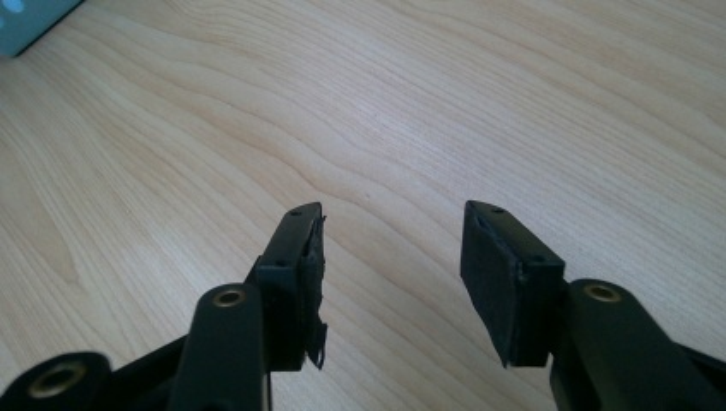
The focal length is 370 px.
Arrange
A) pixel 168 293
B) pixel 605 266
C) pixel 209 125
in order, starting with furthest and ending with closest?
1. pixel 209 125
2. pixel 168 293
3. pixel 605 266

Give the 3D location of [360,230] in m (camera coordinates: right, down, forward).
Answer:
(0.000, 0.010, 0.163)

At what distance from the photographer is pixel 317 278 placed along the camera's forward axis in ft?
0.281

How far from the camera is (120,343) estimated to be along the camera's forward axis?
0.160 meters

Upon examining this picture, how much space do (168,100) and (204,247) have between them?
0.090 m

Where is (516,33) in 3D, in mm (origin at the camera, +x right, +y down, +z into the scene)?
(78, -87, 186)

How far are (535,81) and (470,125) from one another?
0.128 ft

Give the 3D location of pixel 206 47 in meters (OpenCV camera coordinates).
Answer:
(-0.089, -0.092, 0.212)

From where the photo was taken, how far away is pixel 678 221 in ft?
0.479

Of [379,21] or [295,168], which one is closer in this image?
[295,168]

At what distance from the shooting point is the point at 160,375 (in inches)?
2.49

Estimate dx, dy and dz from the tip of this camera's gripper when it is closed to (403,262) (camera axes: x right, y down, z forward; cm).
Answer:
(0.8, 1.5, 4.3)

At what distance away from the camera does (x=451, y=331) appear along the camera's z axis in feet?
0.473

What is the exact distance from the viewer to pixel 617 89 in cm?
16.8

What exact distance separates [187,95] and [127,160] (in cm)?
4.7

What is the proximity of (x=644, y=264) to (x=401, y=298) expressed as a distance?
3.73 inches

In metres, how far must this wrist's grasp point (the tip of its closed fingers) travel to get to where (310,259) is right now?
0.038

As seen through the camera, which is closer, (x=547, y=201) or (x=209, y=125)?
(x=547, y=201)

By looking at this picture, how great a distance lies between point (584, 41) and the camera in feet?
0.588

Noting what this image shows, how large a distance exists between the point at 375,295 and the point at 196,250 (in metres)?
0.085

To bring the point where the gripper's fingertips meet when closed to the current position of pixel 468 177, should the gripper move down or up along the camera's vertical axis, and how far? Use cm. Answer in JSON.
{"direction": "up", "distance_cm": 2.1}

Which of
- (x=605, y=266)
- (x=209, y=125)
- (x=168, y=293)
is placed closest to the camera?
(x=605, y=266)

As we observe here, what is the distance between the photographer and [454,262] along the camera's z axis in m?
0.153

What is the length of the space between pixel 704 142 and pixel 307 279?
178 mm

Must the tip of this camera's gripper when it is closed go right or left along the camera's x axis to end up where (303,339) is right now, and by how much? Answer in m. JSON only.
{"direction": "left", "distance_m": 0.021}

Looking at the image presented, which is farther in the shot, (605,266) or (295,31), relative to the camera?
(295,31)

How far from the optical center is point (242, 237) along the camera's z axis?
16.9 centimetres
